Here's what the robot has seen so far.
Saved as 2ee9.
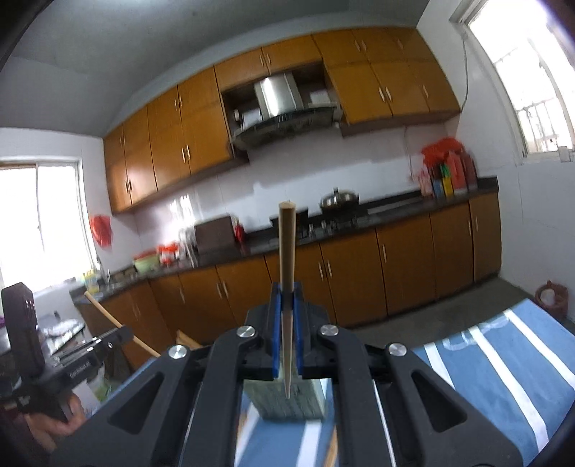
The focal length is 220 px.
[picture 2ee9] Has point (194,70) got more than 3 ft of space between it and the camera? Yes.
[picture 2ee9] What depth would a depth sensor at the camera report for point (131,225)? Measured from the camera, point (131,225) is 7.2 ft away.
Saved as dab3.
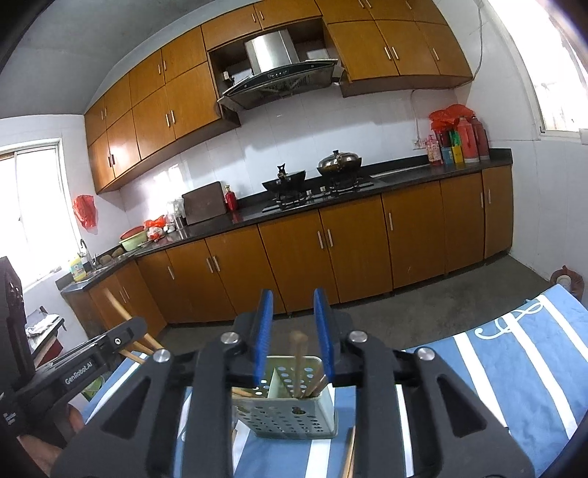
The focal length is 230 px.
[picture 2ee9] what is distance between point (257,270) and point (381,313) Going straight from point (257,270) to point (381,313) covers 3.1 ft.
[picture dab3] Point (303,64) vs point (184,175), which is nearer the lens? Of point (303,64) and point (184,175), the shallower in depth is point (303,64).
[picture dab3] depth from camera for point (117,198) Measured from the camera, point (117,198) is 6.4 ft away.
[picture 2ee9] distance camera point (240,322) In camera coordinates, point (240,322) has a depth of 5.2 ft.
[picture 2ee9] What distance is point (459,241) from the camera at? Along the camera's viewing axis, point (459,241) is 4.1 ft out.
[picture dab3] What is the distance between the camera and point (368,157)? The z-distance from the camera to point (368,157) is 5.5 ft.
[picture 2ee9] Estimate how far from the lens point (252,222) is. Measured from the camera, point (252,222) is 6.7 ft away.
